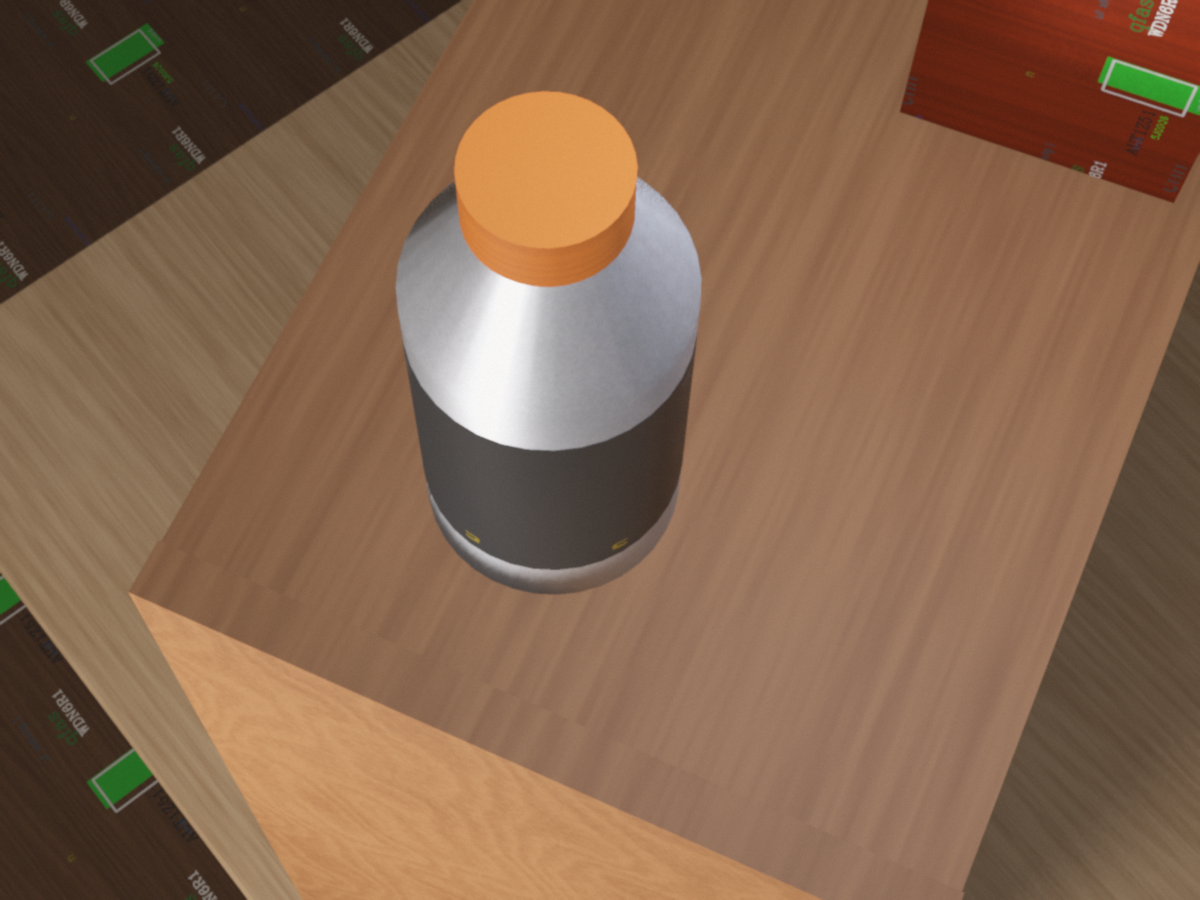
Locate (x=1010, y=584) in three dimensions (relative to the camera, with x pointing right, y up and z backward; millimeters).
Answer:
(88, -29, -446)

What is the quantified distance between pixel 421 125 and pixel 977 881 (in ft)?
2.087

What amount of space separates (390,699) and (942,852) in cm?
11.8

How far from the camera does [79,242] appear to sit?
2226 millimetres

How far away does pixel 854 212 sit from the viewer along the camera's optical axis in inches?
19.03

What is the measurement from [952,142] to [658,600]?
136 millimetres

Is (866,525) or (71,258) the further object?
(71,258)

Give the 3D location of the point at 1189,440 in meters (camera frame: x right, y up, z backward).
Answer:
(0.316, 0.005, -1.111)

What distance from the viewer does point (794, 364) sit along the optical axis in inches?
18.38

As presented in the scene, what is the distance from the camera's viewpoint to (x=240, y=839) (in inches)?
40.03

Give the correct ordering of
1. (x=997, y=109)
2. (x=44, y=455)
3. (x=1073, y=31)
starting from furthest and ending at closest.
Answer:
(x=44, y=455), (x=997, y=109), (x=1073, y=31)

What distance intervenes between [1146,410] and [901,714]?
726mm

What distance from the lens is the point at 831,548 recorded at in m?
0.449

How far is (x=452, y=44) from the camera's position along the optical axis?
0.501 metres

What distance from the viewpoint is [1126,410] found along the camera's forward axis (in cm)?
46.3

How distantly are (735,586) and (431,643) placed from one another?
0.066 metres

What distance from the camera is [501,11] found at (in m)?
0.506

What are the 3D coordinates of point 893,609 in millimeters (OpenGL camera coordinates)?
(63, -34, -443)

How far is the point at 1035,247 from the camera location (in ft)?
1.575

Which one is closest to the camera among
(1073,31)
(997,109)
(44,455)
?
(1073,31)

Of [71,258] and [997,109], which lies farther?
[71,258]

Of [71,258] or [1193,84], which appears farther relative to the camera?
[71,258]

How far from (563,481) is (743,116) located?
0.142 meters
